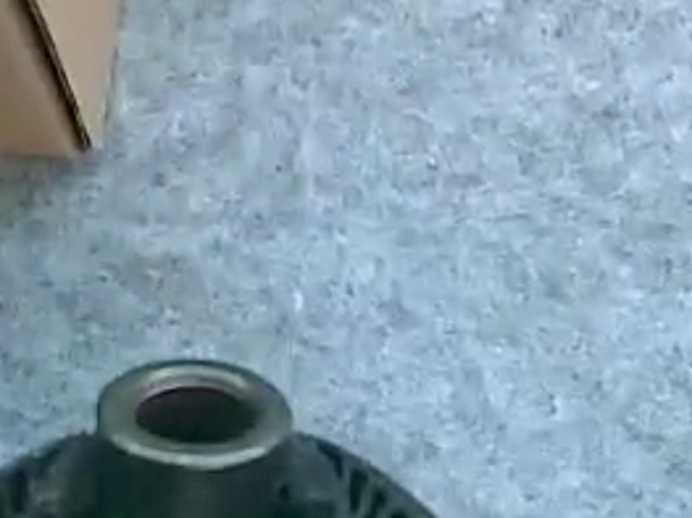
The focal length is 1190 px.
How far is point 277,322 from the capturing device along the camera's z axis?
19.7cm

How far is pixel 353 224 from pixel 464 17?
4.5 centimetres

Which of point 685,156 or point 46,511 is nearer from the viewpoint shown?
point 46,511

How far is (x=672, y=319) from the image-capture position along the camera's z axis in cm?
20.0

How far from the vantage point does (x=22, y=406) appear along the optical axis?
192 millimetres

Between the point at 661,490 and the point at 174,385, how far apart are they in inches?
3.89

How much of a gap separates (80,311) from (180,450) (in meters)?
0.093

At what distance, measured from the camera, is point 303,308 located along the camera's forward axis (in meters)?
0.198

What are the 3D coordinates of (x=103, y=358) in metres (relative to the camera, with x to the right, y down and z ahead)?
(-0.040, 0.016, 0.195)

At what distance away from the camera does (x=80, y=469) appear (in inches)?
4.61

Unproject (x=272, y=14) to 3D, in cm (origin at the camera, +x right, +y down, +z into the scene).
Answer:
(-1.3, -4.5, 21.7)

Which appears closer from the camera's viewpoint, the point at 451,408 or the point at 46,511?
the point at 46,511

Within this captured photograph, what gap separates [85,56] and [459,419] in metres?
0.084

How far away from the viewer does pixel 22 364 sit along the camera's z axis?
19.4cm

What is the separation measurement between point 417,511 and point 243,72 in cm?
11.9

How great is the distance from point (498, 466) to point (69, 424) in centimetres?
6.9

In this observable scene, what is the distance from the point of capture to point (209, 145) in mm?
208

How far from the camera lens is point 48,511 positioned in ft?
0.365

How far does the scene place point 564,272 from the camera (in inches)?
7.95

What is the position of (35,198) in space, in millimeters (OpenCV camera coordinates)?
(-54, -10, 204)
